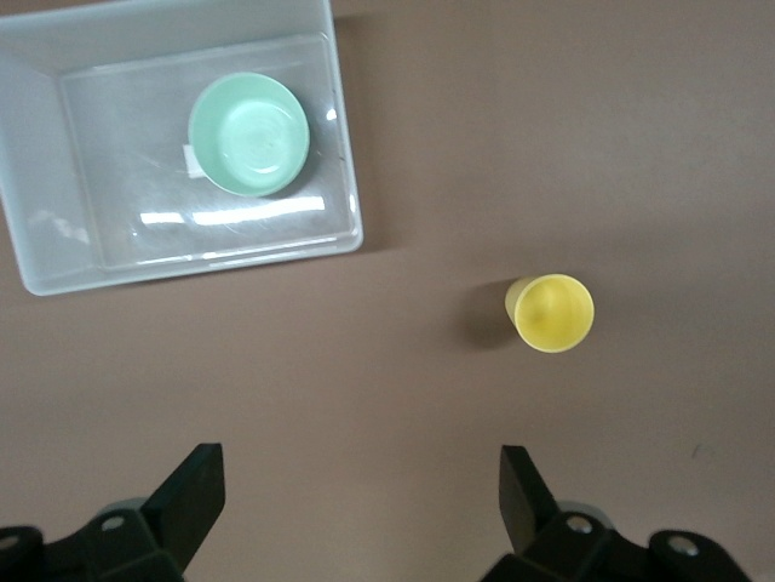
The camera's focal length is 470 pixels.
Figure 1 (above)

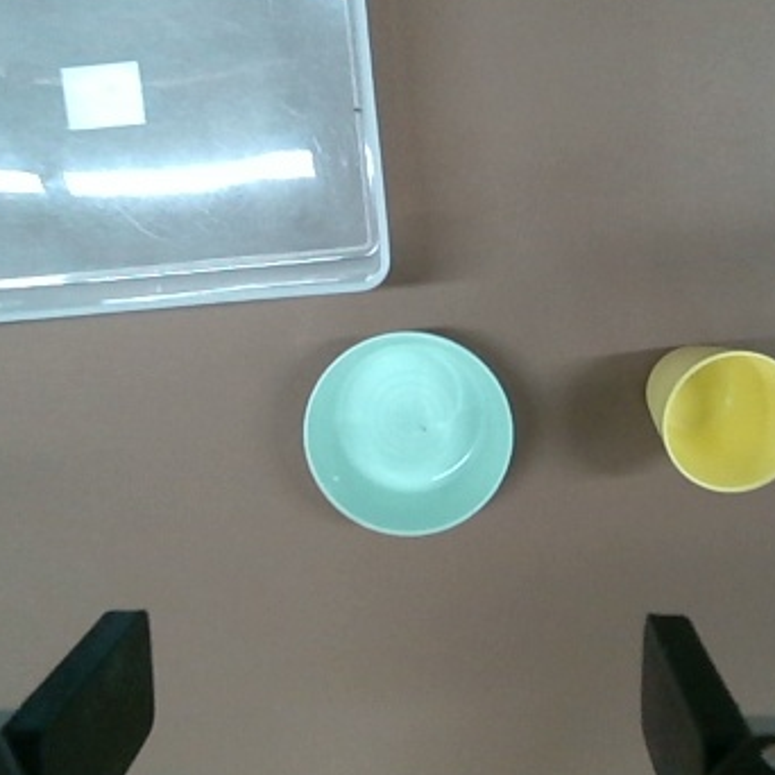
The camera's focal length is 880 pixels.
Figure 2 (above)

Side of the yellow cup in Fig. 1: right.
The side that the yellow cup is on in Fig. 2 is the right.
